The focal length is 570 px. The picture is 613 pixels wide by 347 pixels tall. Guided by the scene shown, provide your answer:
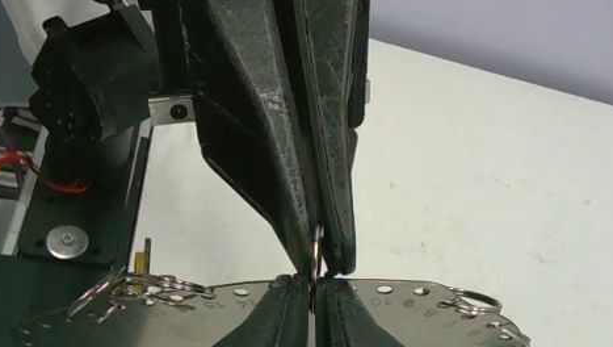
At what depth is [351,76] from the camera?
15.1 centimetres

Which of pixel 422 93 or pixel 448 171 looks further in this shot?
pixel 422 93

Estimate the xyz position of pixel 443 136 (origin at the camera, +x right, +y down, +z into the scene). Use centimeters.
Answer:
(15.9, -4.3, 66.4)

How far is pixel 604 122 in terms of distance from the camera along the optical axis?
795 millimetres

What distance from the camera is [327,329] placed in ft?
0.358

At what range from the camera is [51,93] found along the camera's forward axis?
0.387 metres

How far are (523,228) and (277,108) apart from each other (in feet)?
1.774

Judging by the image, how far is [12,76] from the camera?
1.700 feet

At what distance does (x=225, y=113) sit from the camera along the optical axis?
6.74 inches

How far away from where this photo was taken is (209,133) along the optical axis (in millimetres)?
182

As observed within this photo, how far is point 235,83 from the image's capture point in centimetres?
15.6

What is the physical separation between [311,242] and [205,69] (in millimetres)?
66

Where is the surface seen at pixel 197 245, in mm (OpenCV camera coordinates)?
(-91, 61, 479)

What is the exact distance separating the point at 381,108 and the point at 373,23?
5.50 inches

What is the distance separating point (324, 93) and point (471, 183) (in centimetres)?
52.1

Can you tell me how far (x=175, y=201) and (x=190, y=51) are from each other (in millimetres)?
338

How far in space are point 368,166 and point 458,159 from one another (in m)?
0.122

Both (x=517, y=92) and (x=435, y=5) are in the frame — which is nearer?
(x=435, y=5)

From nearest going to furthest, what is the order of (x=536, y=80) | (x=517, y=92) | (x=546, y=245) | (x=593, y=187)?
(x=546, y=245) → (x=593, y=187) → (x=517, y=92) → (x=536, y=80)

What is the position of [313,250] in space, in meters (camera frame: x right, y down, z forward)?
(0.002, 0.019, 0.140)

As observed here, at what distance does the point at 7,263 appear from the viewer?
0.416 meters

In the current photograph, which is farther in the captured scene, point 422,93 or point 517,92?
point 517,92

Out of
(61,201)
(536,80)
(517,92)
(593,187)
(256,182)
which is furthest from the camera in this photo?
(536,80)
